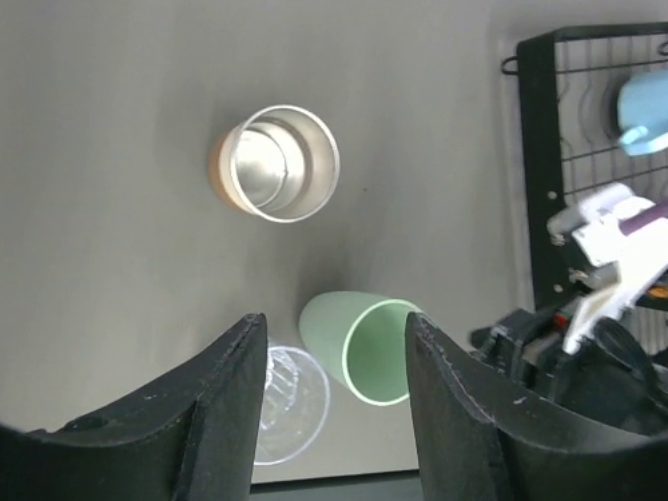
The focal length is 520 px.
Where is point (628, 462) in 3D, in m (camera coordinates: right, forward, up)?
(0.023, 0.041, -0.017)

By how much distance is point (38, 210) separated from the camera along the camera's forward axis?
355 millimetres

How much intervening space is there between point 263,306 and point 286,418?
10.4 centimetres

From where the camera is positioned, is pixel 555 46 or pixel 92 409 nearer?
pixel 92 409

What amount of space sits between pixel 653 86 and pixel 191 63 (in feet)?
1.59

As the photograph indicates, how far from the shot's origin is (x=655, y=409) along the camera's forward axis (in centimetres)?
26.4

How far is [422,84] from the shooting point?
1.608 feet

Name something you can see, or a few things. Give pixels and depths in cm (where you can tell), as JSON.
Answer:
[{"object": "rack", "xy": [539, 164], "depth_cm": 51.6}, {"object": "ribbed cup", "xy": [286, 397], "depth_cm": 45.5}, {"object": "tumbler", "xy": [365, 348], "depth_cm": 45.1}, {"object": "amber glass", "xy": [278, 164]}]

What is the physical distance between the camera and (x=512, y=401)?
0.274ft

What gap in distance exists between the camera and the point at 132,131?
37.8cm

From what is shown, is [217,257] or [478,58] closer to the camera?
[217,257]

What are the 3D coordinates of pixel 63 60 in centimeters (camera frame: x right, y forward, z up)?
(-18.5, 35.4, 13.0)

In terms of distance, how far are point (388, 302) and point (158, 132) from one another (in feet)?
0.69

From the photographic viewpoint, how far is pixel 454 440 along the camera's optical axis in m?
0.09

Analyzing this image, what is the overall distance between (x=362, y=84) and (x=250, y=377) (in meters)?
0.38

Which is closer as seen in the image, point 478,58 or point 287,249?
point 287,249

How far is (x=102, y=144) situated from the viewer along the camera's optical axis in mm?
369

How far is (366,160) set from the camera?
0.47m
